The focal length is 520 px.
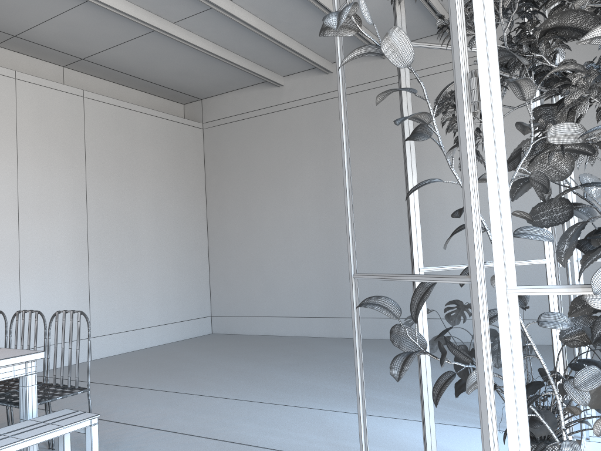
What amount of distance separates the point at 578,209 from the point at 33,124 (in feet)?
21.8

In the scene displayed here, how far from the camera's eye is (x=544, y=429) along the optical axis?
6.37 ft

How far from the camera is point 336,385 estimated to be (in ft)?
16.7

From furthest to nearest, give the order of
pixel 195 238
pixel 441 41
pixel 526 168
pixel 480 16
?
pixel 195 238, pixel 441 41, pixel 526 168, pixel 480 16

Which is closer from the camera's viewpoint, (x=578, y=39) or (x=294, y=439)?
(x=578, y=39)

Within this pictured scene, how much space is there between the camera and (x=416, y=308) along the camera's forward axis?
68.0 inches

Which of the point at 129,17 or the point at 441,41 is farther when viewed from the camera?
the point at 441,41

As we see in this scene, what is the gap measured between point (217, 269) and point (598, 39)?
28.4 feet

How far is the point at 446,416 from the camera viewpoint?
12.9ft

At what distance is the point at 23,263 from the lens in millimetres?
6578

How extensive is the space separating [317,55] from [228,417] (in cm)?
557

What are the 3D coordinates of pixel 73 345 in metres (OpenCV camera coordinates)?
(-3.09, 1.62, 7.07)

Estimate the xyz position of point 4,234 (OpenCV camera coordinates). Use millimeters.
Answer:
(-3644, 112, 6406)

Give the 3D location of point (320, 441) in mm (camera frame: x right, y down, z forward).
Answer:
(138, 1470, 3538)

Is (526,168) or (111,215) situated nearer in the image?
(526,168)

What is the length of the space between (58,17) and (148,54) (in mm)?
1430

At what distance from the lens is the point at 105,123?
25.7 feet

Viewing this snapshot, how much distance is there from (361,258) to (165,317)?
3356 millimetres

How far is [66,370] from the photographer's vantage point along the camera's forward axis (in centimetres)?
663

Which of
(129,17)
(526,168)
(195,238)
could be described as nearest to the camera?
(526,168)

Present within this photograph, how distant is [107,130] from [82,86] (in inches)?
35.1

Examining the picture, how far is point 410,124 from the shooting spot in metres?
2.50

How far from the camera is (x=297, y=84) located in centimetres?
860
